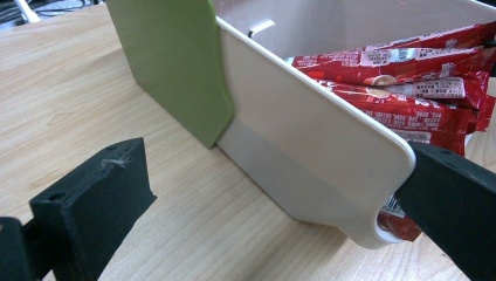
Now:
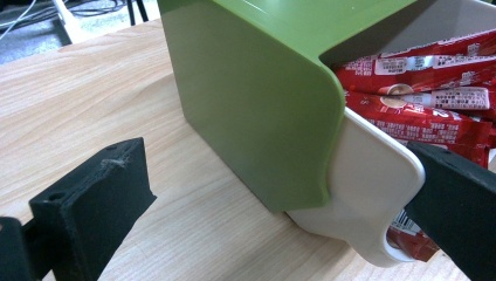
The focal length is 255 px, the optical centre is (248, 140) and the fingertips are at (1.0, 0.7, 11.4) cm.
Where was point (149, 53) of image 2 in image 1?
[103, 30]
